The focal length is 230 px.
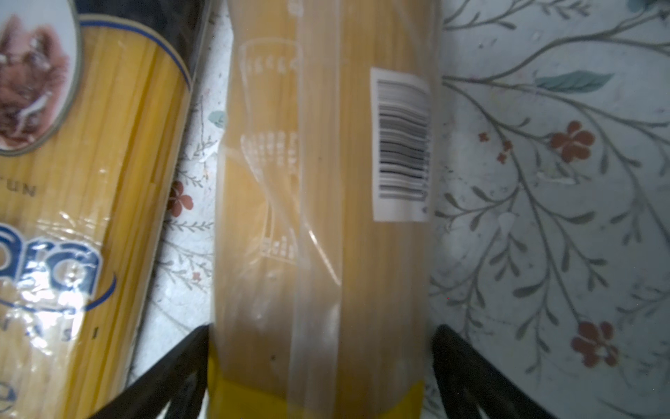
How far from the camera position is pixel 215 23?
0.099 metres

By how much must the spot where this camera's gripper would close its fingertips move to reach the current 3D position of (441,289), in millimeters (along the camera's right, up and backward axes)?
(49, 18, -1)

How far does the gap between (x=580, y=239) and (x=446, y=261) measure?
0.173ft

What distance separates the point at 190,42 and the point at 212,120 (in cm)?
2.7

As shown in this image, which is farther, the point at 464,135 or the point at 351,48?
the point at 464,135

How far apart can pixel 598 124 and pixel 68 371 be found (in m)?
0.215

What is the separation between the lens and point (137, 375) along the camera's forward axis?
0.102 meters

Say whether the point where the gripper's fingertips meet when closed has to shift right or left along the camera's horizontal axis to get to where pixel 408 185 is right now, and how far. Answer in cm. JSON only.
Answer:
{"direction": "right", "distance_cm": 2.6}

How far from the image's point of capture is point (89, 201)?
0.079 m

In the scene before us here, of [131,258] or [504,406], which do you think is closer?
[504,406]

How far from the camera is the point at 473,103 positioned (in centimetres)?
9.4

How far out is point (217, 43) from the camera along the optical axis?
0.325 ft

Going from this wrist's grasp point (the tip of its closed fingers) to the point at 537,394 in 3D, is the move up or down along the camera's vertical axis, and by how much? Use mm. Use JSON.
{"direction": "down", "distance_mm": 21}

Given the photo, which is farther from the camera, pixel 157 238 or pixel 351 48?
pixel 157 238

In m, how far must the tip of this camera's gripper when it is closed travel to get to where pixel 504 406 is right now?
0.059

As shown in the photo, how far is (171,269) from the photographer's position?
10.1 centimetres

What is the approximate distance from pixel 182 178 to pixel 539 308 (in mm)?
155

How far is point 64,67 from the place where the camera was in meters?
0.075

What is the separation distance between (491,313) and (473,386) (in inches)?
1.28

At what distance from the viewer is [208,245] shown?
100mm

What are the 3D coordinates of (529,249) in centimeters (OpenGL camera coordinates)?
(8.3, -1.7, -9.4)

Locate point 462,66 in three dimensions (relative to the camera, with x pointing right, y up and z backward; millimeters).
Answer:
(56, 52, -94)

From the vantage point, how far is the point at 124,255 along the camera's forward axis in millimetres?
86

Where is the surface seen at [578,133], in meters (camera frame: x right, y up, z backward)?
(0.101, 0.026, -0.092)

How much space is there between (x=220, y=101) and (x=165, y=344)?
101mm
